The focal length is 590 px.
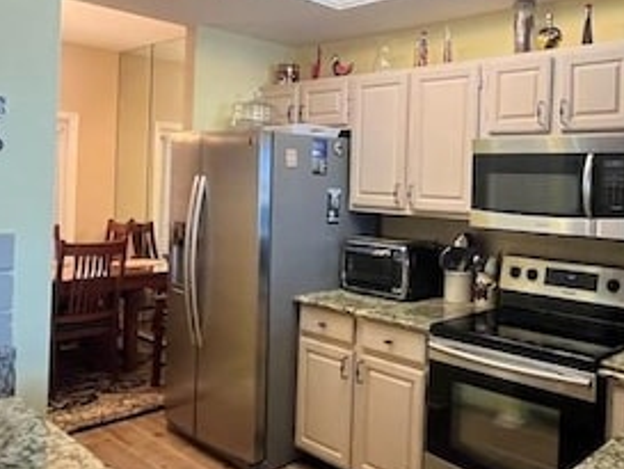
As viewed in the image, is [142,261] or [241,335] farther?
[142,261]

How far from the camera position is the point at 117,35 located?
5.53 m

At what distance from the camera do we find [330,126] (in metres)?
3.35

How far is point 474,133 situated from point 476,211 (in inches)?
14.4

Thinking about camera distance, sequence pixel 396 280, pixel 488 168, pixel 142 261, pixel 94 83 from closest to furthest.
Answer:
pixel 488 168 < pixel 396 280 < pixel 142 261 < pixel 94 83

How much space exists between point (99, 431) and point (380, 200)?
6.67ft

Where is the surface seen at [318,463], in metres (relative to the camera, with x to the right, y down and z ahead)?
(0.08, 1.13, 3.12)

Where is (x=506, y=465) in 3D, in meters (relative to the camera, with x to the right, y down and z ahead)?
(0.74, 0.86, 2.17)

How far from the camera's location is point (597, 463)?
116 centimetres

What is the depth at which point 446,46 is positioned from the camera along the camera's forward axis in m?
3.02

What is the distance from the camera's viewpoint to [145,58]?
5.99 m

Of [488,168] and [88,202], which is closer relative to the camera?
[488,168]

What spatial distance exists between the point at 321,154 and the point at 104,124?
3.79 meters

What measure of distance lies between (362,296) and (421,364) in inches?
25.6

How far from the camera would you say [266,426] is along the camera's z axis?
10.0ft

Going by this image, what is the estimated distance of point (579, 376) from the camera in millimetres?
1904

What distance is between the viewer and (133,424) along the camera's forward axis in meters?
3.80

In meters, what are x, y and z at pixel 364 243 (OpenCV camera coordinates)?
(0.31, 0.04, 3.13)

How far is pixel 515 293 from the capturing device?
2.64 m

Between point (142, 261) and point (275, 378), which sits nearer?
point (275, 378)

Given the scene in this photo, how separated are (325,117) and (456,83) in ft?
3.02

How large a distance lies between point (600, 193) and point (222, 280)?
1.92 metres

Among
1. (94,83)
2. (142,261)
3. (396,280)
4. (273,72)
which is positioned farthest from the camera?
(94,83)
